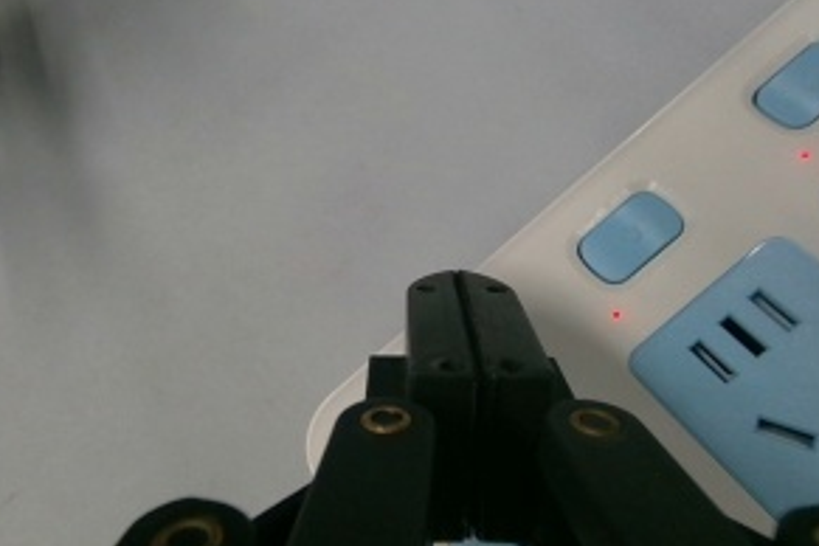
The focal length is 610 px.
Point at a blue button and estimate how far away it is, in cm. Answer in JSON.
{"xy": [629, 235], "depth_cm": 11.1}
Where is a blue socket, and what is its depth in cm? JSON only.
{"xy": [800, 356], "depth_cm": 9.5}
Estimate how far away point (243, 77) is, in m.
0.21
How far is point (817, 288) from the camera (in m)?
0.10
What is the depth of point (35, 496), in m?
0.18
